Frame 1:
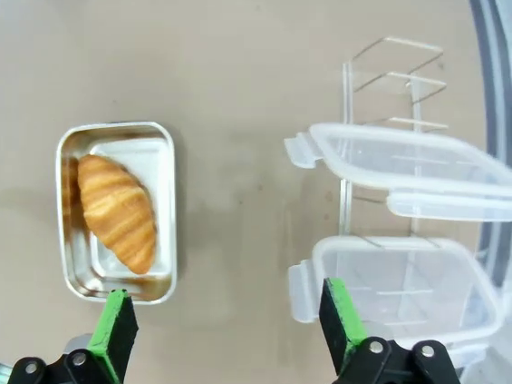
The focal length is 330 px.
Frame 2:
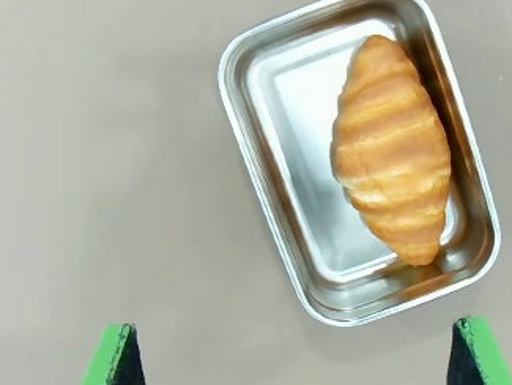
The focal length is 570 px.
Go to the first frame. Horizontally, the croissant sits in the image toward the left.
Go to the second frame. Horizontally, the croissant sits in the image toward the right.
